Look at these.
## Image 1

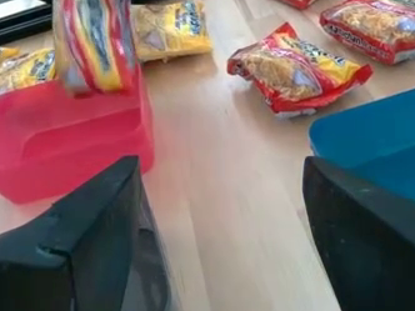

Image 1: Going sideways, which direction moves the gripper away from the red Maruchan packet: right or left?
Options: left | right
left
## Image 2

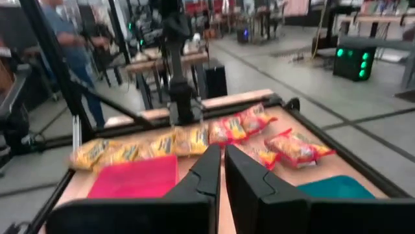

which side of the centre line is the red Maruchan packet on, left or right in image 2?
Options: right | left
right
